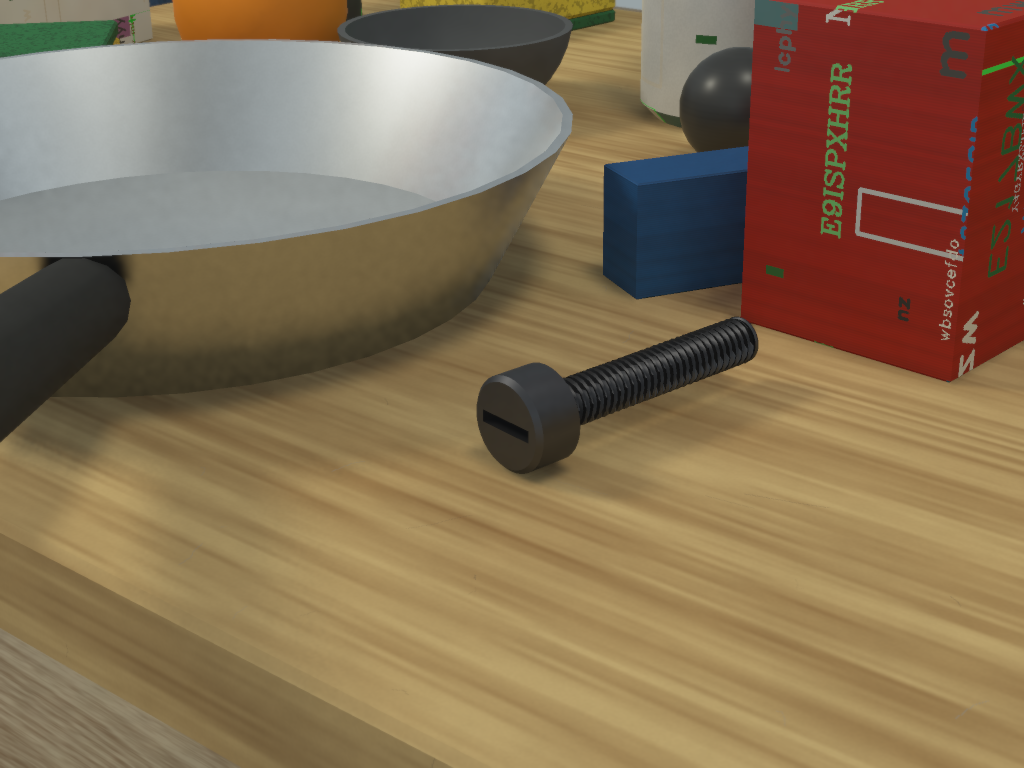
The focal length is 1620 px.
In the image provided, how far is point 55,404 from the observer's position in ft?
1.31

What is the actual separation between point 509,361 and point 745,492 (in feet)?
0.30

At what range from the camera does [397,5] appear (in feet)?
2.90

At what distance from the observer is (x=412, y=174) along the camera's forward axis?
549 mm

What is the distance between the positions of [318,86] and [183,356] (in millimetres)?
205

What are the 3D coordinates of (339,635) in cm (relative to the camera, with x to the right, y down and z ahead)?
(-3.2, 4.7, 30.1)

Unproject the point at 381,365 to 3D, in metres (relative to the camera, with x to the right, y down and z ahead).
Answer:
(-0.034, -0.005, 0.419)

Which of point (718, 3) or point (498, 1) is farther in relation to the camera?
point (498, 1)

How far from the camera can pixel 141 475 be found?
36.3 centimetres

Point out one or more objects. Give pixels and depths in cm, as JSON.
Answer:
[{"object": "bolt", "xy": [555, 407], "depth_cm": 35.2}]

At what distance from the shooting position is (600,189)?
56.1 cm

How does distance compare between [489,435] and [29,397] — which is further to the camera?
[489,435]

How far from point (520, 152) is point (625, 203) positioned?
5.7 centimetres

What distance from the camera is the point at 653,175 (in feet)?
1.49

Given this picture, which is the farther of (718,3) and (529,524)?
(718,3)

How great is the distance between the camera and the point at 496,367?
41.7 centimetres

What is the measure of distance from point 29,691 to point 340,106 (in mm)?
1553

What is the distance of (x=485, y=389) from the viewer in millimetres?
359
